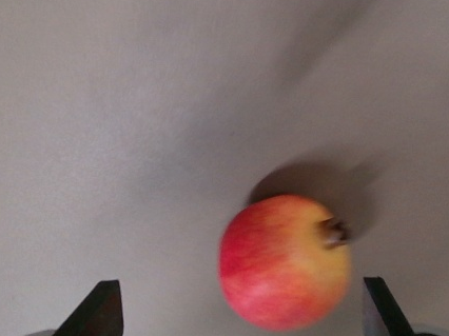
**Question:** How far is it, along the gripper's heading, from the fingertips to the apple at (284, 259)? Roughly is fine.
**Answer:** around 5 cm

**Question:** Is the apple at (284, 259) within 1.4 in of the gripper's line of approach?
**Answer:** yes

